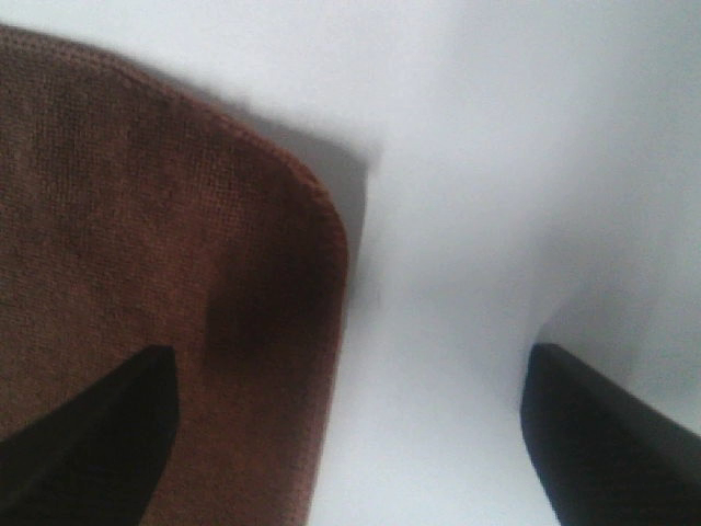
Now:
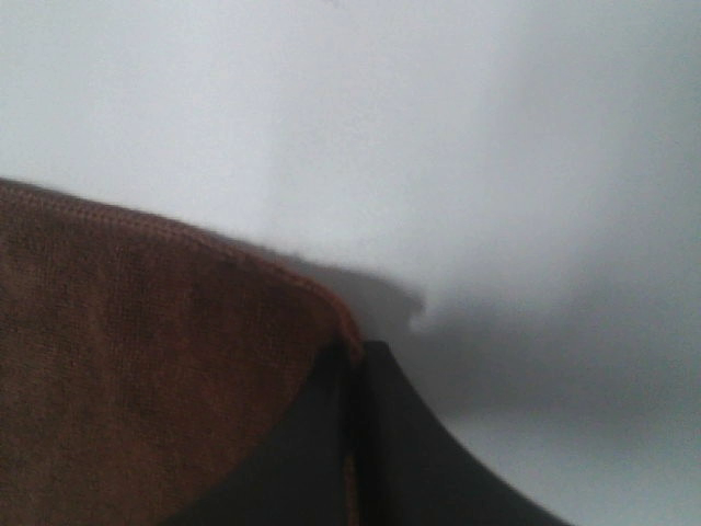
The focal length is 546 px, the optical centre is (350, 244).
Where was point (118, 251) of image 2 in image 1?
[45, 84]
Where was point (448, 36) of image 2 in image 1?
out of view
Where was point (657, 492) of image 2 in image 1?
[564, 321]
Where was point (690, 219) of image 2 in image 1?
[618, 61]
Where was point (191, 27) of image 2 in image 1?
out of view
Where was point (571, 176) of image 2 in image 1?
[513, 14]
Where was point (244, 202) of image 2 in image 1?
[182, 33]
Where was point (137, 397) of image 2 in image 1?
[70, 240]
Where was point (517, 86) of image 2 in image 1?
out of view
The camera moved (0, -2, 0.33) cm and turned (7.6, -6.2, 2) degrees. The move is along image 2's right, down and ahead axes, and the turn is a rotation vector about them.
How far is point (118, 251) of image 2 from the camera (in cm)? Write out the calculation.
Match in image 1: (45, 84)
Lens distortion: small
With the camera's turn undone = (45, 84) rotated by (-7.6, 6.2, -2) degrees = (122, 175)
Parallax in y = 175 - 251 = -76 px
Pixels from centre = 175 - 244 = -69 px
Depth = (focal length * move down - pixels from centre * move ahead) / parallax = (546 * (-2) - (-69) * 0.33) / (-76) = (-1092 - (-22.77)) / (-76) = -1069.23 / (-76) = 14.1 cm
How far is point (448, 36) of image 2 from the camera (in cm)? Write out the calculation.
Match in image 1: out of view, so can't triangulate
Estimated depth ≈ 11.6 cm
